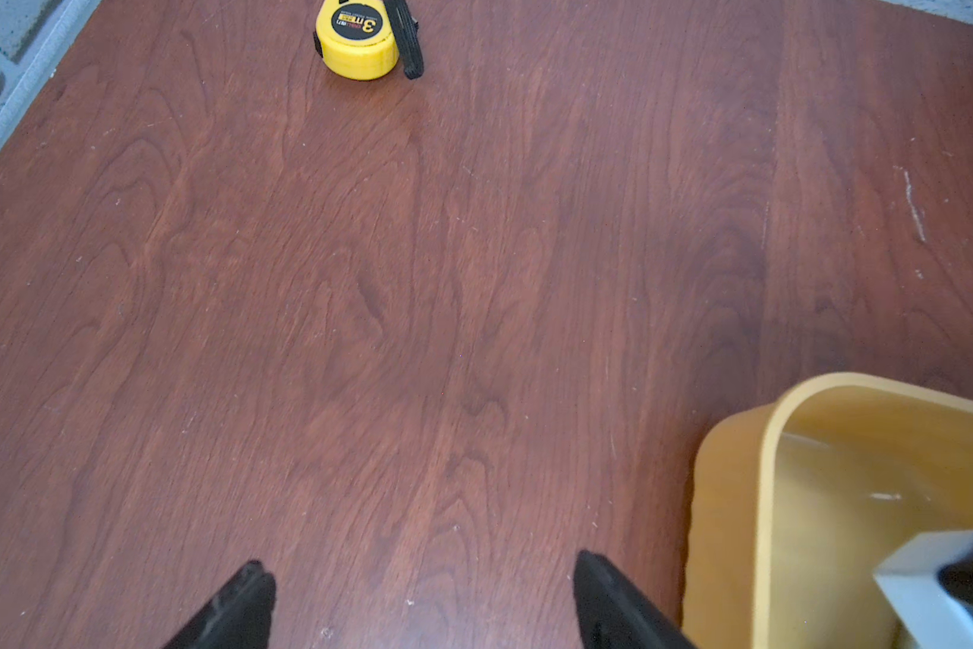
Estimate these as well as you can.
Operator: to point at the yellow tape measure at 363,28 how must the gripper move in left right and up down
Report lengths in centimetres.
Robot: Left 4.7 centimeters, up 14.1 centimeters.
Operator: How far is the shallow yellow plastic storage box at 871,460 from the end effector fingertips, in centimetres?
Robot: 29.7 centimeters.
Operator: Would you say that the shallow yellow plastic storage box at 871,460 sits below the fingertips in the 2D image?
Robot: No.
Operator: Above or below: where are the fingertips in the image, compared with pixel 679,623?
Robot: Above.
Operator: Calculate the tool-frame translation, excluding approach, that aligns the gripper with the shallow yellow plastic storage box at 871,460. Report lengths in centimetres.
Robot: Right 26.1 centimeters, down 8.0 centimeters.
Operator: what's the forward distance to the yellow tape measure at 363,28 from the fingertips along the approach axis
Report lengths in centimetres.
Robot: 27.6 centimeters.
